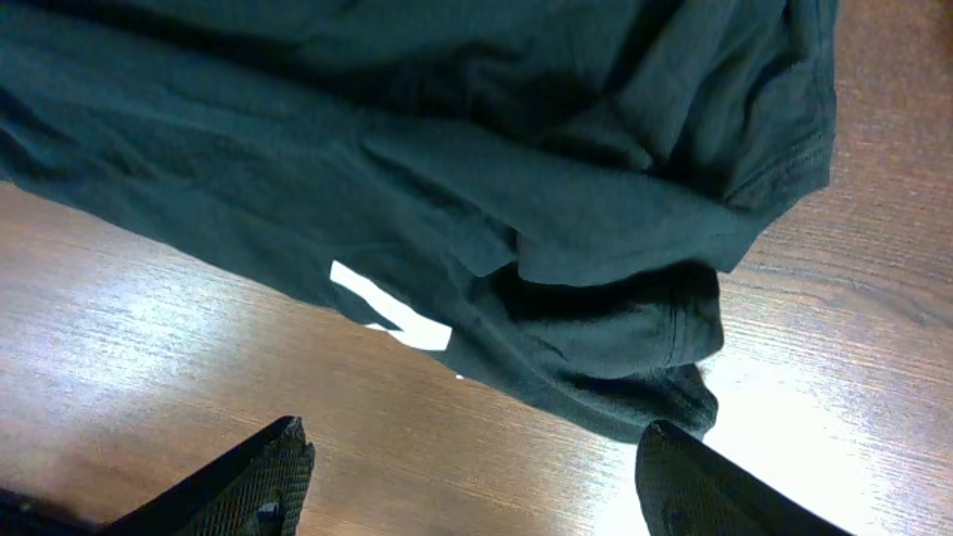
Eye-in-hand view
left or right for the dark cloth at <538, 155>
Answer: Right, that's it.
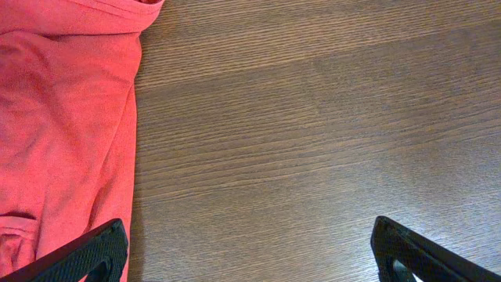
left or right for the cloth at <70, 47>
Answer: Left, that's it.
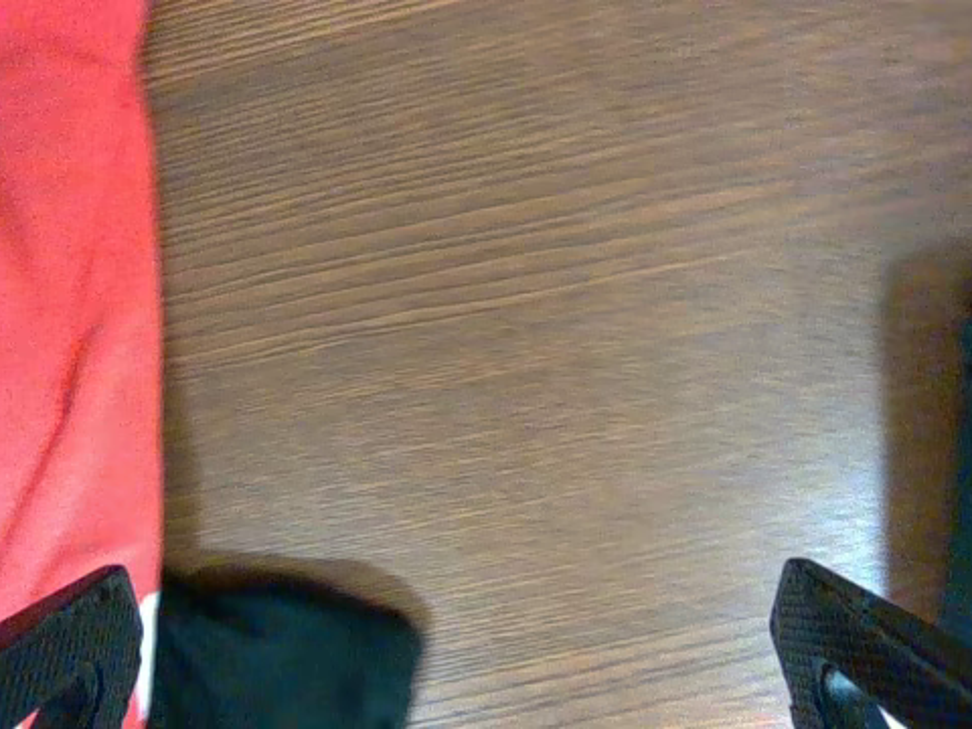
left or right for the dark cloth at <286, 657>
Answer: Left, that's it.
